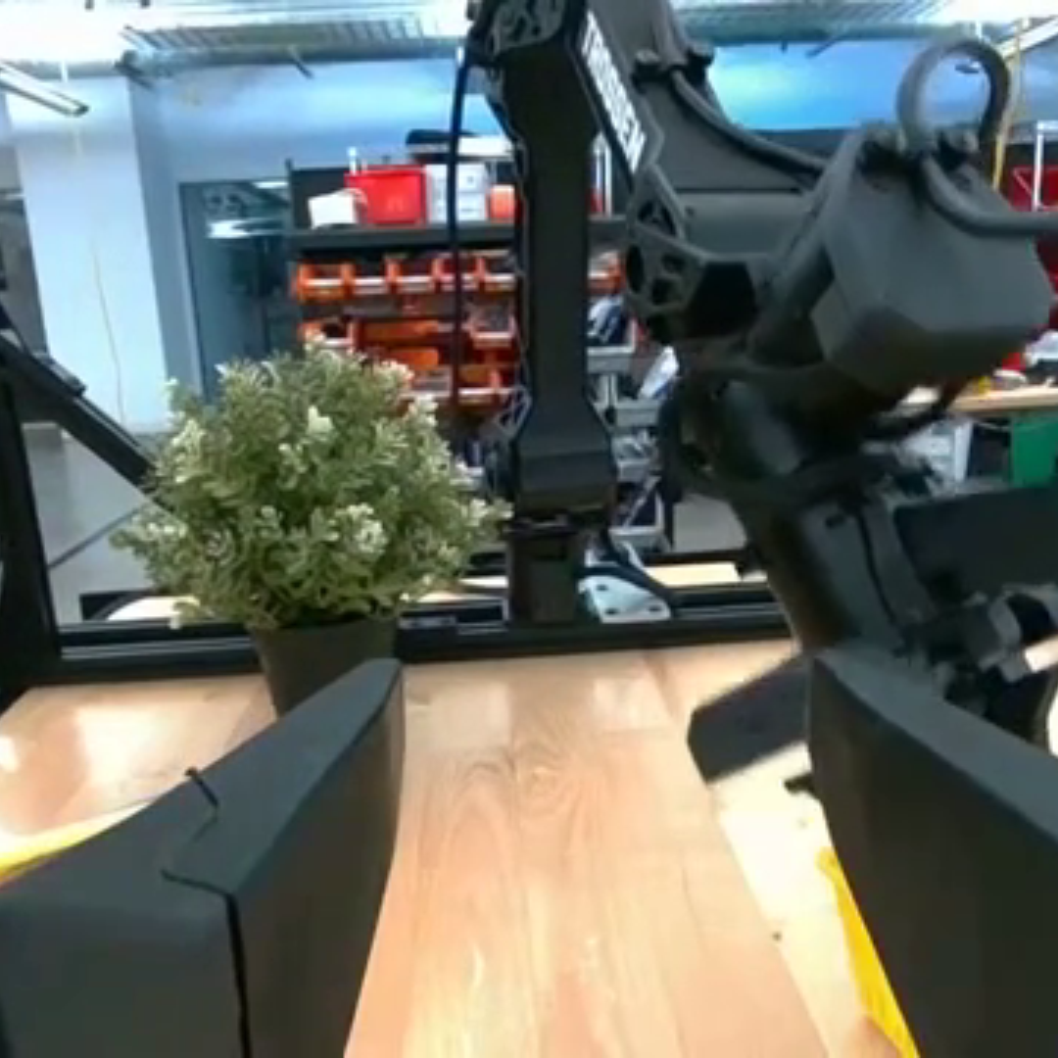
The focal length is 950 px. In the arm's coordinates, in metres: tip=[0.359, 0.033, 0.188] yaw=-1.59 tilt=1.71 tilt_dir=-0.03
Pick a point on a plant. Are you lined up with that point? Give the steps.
Plant: pixel (315, 518)
Going straight down, the gripper lands: below the picture
Gap right in the picture ~ -0.112 m
Gap up in the picture ~ 0.350 m
Picture right, in the arm's axes = (cos(yaw), sin(yaw)) = (cos(-1.59), sin(-1.59)) = (-0.019, -1.000)
Picture up, in the arm's axes = (-sin(yaw), cos(yaw)) = (1.000, -0.019)
Move = gap right * picture right + gap up * picture up = -0.112 * (-0.019, -1.000) + 0.350 * (1.000, -0.019) = (0.352, 0.105) m
New position = tip + move = (0.359, 0.033) + (0.352, 0.105) = (0.711, 0.138) m
Distance to move = sqrt(0.352**2 + 0.105**2) = 0.367 m
Lined up (within 0.02 m)? 0.367 >= 0.02, so no
